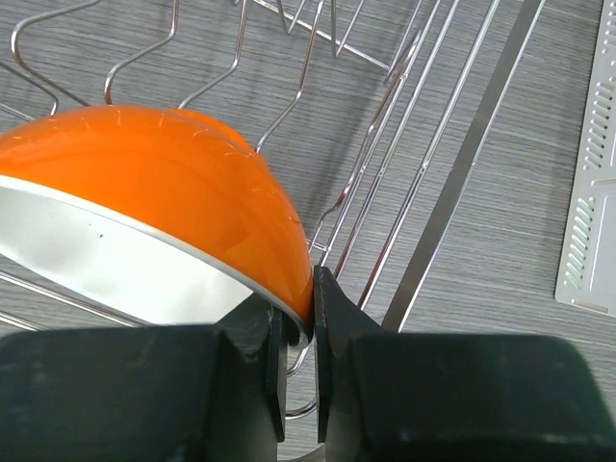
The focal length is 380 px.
the bowl at (144, 183) distance to camera	8.0 centimeters
distance camera to the spot at pixel (151, 91)	22.1 centimeters
depth at the spot at pixel (162, 59)	22.1 centimeters
the spot at pixel (449, 285) range from camera	25.2 centimeters
nearer of the spot at pixel (92, 151) and the spot at pixel (535, 184)	The spot at pixel (92, 151)
